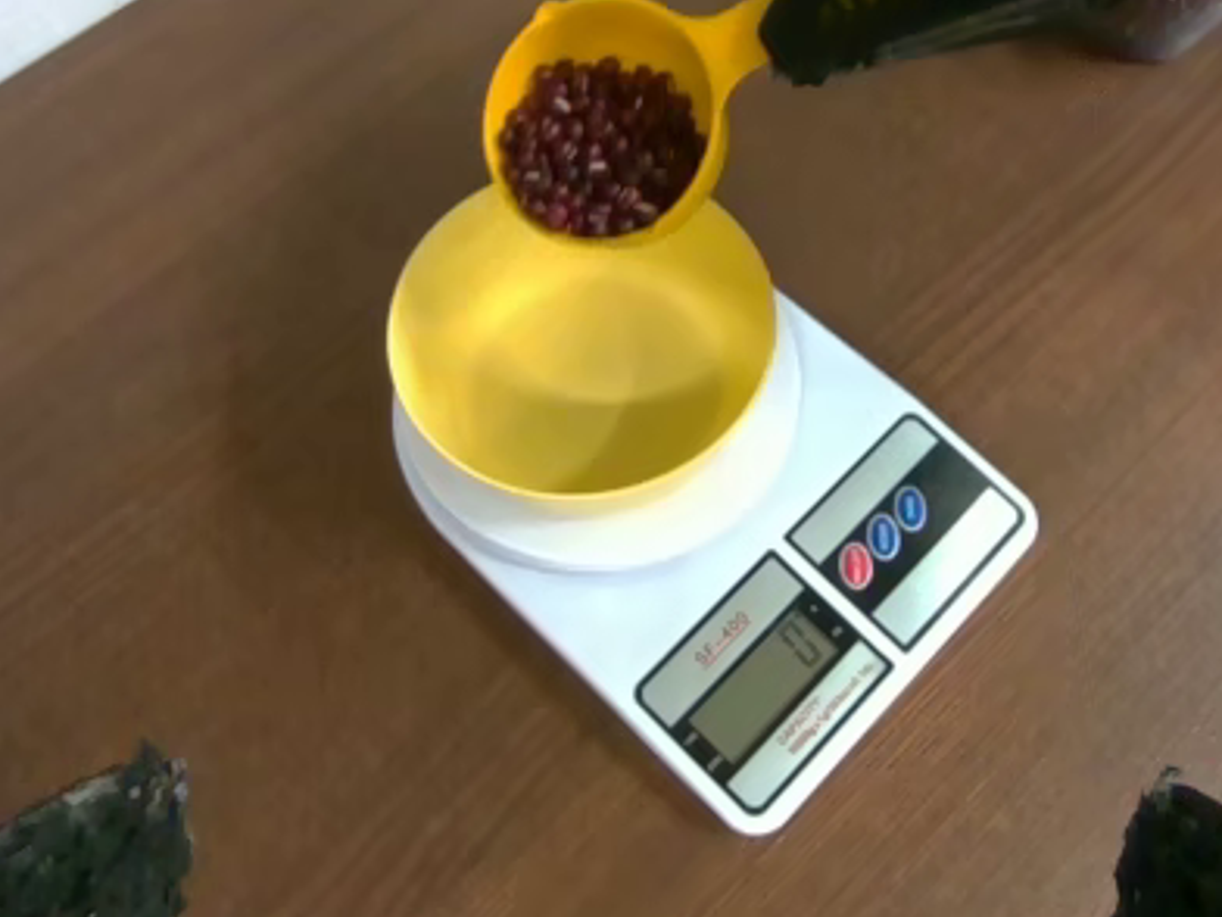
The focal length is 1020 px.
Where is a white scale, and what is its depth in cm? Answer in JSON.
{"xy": [752, 600], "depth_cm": 33.8}
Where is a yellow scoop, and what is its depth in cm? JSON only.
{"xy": [600, 23], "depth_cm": 26.0}
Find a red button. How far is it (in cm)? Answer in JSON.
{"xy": [858, 566], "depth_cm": 34.4}
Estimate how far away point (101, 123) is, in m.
0.461
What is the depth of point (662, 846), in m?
0.327
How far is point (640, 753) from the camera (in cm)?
33.9
